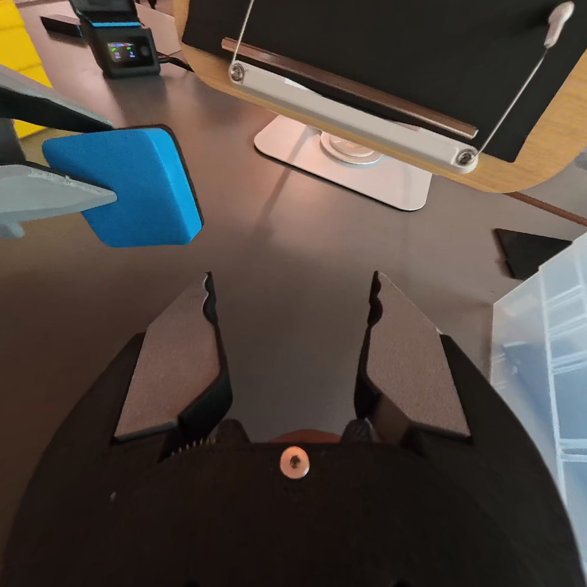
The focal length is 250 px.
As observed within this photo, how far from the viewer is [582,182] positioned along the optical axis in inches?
15.24

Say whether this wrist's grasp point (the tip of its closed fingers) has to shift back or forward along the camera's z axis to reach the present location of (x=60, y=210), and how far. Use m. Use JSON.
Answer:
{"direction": "back", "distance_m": 0.051}

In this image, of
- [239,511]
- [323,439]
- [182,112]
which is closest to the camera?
[239,511]

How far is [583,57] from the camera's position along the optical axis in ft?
0.53

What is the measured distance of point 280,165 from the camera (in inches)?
11.76

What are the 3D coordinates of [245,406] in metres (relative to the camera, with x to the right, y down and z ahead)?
(-0.032, 0.074, 0.161)

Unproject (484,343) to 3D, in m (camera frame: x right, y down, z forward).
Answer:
(0.164, 0.043, 0.212)

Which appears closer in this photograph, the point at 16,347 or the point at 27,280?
the point at 16,347

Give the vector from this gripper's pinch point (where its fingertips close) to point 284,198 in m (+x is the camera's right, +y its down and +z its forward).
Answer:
(-0.009, -0.090, 0.116)

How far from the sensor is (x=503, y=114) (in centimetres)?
18.1

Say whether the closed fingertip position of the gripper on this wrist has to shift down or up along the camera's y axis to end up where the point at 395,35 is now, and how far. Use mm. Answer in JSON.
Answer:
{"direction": "up", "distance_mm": 173}

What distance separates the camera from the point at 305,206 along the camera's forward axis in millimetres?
267

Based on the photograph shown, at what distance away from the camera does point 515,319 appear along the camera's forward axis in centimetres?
19.4

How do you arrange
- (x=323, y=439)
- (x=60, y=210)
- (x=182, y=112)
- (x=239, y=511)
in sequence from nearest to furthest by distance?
1. (x=239, y=511)
2. (x=60, y=210)
3. (x=323, y=439)
4. (x=182, y=112)

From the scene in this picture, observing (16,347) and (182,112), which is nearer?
(16,347)

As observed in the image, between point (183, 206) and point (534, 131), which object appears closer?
point (183, 206)

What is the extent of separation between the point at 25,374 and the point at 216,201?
7.72 inches

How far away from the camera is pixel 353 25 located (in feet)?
0.59

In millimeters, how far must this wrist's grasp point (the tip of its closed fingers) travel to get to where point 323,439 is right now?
109

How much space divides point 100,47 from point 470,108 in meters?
0.43

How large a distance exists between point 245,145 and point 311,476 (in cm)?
34.8

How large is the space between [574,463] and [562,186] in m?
0.45

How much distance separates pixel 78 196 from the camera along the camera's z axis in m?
0.10

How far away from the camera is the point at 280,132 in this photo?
329 mm

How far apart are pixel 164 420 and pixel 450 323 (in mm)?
231

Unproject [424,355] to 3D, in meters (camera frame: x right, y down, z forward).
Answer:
(0.043, 0.020, 0.080)

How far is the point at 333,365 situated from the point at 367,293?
7.5 centimetres
